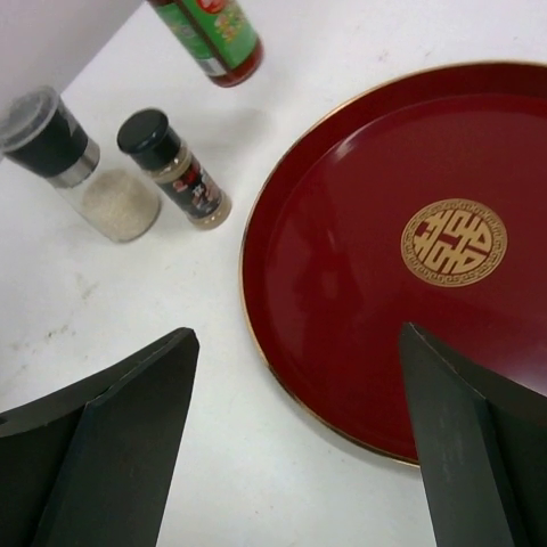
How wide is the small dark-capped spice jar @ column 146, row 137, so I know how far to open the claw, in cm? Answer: ~3.5 cm
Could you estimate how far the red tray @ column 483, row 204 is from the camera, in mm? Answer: ~316 mm
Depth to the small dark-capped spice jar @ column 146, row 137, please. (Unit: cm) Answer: ~31.0 cm
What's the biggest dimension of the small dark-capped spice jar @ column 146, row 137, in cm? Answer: ~10.9 cm
